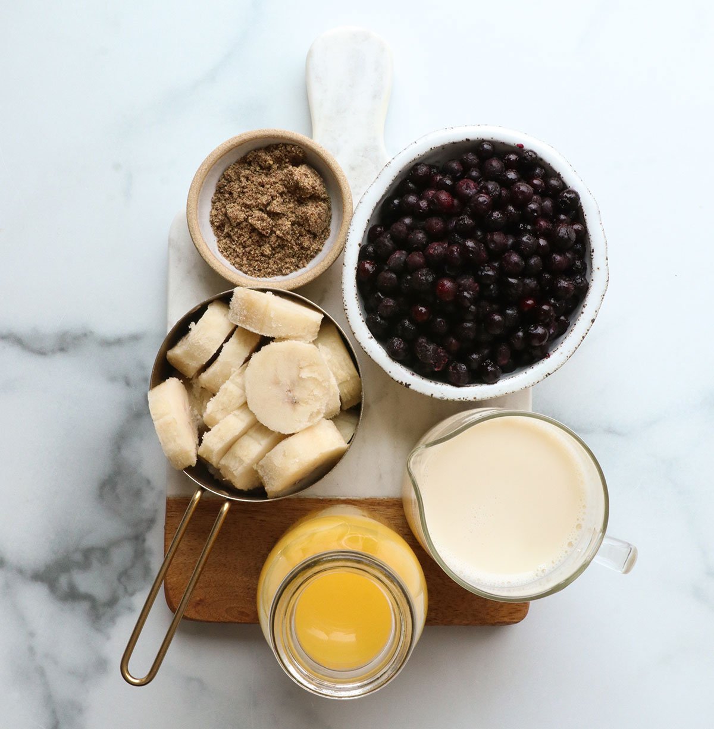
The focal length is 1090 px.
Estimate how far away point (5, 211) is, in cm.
55.9
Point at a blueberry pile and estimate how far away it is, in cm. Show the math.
Pixel: (475, 265)
Endpoints: (400, 361), (547, 167)
Apparent span = √((547 − 400)² + (361 − 167)²) = 243 px
Physical span ≈ 10.9 cm
Depth = focal length × physical span / apparent span = 1090 × 10.9 / 243 = 48.9 cm
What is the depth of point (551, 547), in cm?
48.8
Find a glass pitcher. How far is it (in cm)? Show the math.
Pixel: (546, 576)
Endpoints: (406, 468), (633, 563)
Apparent span = √((633 − 406)² + (563 − 468)²) = 246 px
Physical span ≈ 10.9 cm
Depth = focal length × physical span / apparent span = 1090 × 10.9 / 246 = 48.3 cm
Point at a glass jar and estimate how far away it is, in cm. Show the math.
Pixel: (342, 602)
Endpoints: (338, 506), (345, 697)
Apparent span = √((345 − 338)² + (697 − 506)²) = 191 px
Physical span ≈ 8.4 cm
Depth = focal length × physical span / apparent span = 1090 × 8.4 / 191 = 47.9 cm
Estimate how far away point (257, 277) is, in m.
0.516
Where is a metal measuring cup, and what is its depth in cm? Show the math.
Pixel: (205, 486)
Endpoints: (144, 684), (263, 287)
Apparent span = √((263 − 144)² + (684 − 287)²) = 414 px
Physical span ≈ 18.9 cm
Depth = focal length × physical span / apparent span = 1090 × 18.9 / 414 = 49.8 cm
